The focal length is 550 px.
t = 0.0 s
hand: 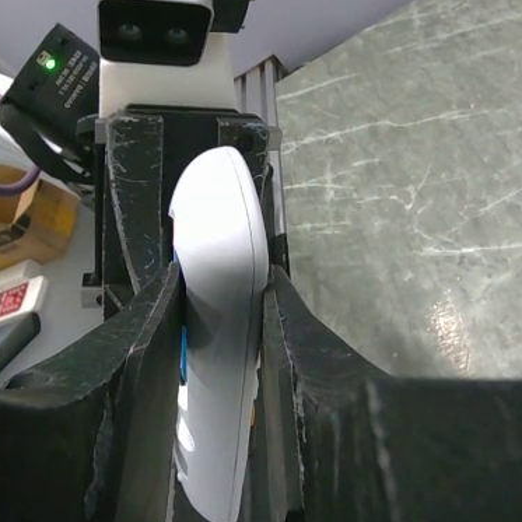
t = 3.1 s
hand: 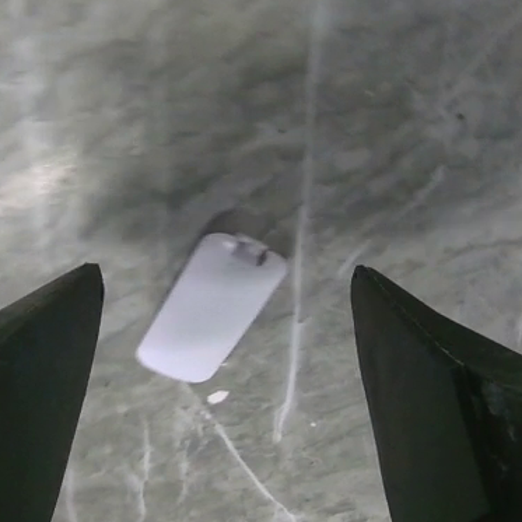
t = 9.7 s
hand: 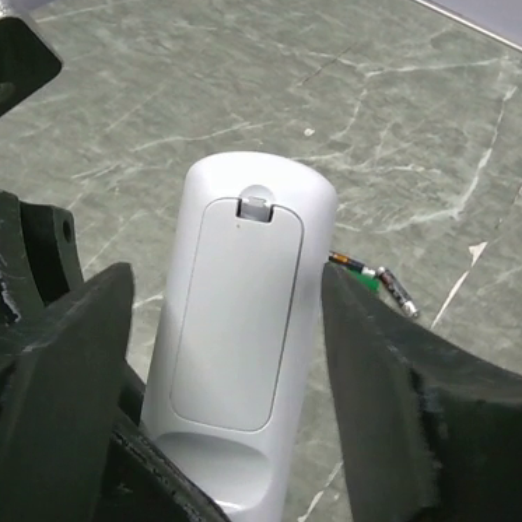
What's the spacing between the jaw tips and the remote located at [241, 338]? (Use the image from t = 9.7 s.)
1.7 cm from the fingertips.
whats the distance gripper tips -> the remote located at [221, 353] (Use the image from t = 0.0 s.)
Distance is 2.0 cm.
